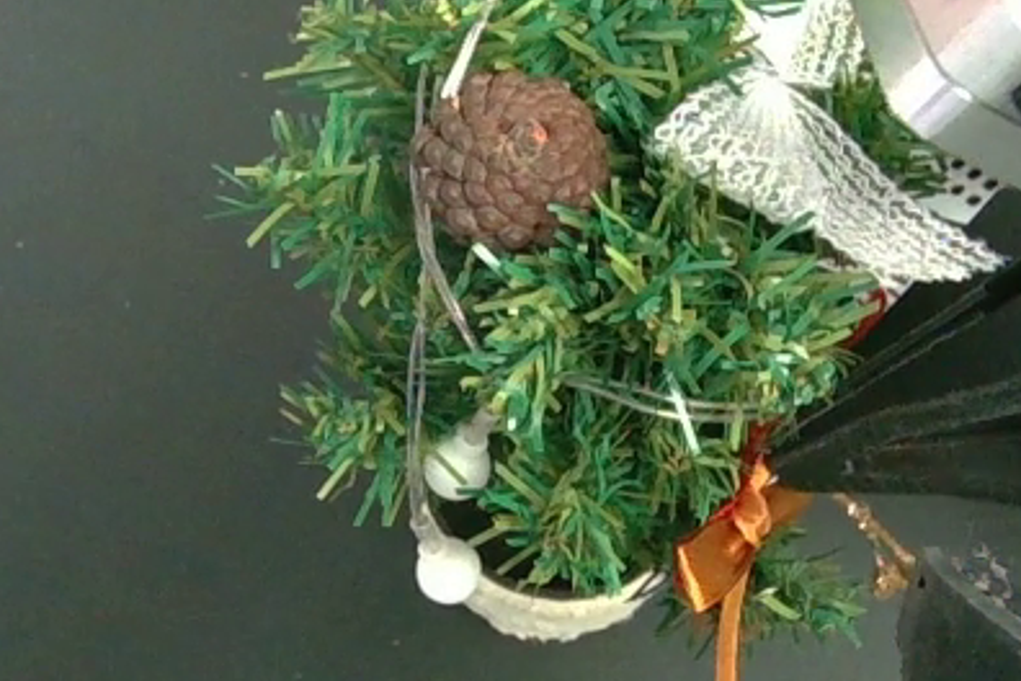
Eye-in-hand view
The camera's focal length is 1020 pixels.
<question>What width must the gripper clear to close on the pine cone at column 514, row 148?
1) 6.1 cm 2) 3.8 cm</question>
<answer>2)</answer>
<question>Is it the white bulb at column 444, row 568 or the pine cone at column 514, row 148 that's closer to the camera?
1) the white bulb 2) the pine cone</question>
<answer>2)</answer>
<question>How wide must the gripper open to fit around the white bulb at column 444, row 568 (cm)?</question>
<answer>1.5 cm</answer>
